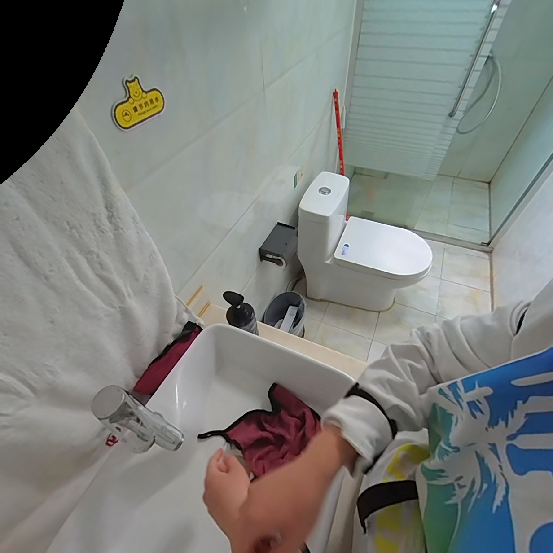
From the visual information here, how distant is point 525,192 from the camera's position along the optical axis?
1.512 meters

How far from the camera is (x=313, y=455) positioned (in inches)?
11.90

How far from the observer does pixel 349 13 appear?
3.875ft

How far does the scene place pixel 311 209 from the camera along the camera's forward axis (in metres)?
1.366

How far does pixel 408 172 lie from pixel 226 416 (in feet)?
6.375

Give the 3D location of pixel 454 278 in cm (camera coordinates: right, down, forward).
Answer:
(111.6, 1.5, 173.4)

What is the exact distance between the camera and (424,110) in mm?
1440

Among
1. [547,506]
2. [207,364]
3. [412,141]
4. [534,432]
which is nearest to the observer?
[547,506]

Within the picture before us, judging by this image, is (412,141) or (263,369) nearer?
(263,369)

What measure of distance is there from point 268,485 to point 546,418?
25.5 centimetres

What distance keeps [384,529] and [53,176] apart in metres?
0.598

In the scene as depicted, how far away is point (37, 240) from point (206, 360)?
39.1cm

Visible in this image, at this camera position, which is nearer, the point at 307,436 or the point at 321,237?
the point at 307,436

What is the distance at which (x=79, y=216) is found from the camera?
1.277ft

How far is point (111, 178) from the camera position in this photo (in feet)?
1.367

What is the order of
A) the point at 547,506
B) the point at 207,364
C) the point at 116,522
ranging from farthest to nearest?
1. the point at 207,364
2. the point at 116,522
3. the point at 547,506

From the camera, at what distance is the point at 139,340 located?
591 millimetres

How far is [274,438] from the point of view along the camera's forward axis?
0.567m

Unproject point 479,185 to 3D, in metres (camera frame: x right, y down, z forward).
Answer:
(1.666, -0.746, 2.274)

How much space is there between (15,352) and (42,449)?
19.6 centimetres

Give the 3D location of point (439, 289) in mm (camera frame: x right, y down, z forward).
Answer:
(995, 78, 1696)

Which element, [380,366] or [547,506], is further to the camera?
[380,366]

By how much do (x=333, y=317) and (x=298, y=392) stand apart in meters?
1.017
